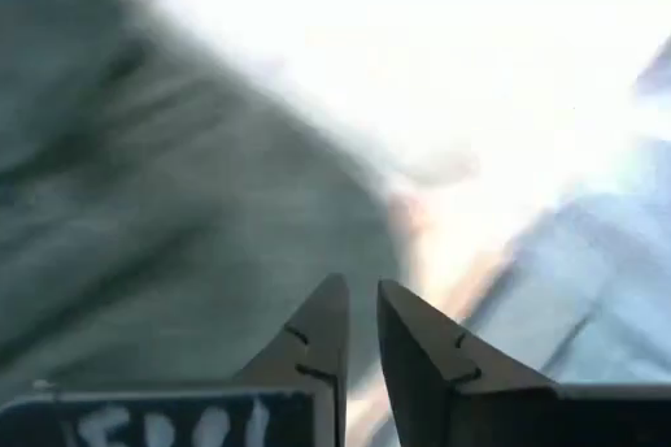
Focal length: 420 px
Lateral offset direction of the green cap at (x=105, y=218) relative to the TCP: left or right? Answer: Left
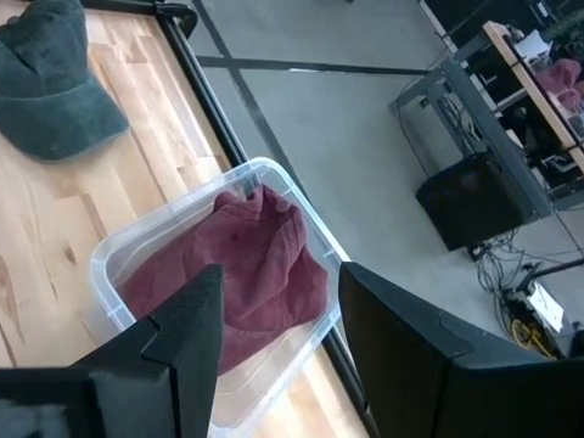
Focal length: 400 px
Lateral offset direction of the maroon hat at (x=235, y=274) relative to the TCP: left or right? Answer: Left
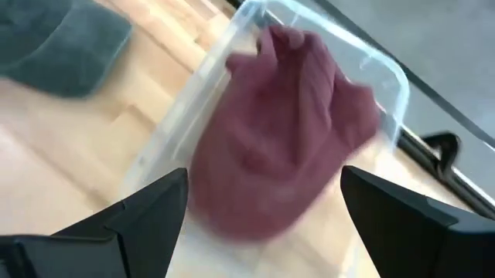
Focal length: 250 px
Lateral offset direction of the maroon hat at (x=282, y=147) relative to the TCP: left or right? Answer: Right
